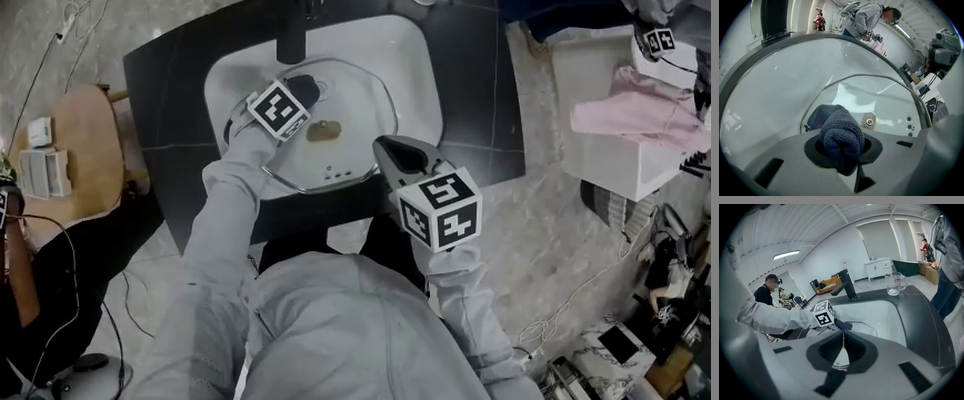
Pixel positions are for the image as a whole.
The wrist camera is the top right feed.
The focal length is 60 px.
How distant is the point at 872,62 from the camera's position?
0.645 ft

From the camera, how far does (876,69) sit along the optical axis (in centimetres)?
20.4

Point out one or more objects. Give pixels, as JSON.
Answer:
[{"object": "bunched dark blue knitted cloth", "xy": [841, 130]}]

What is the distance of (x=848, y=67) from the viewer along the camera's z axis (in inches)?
8.20

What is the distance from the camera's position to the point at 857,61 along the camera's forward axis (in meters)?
0.206
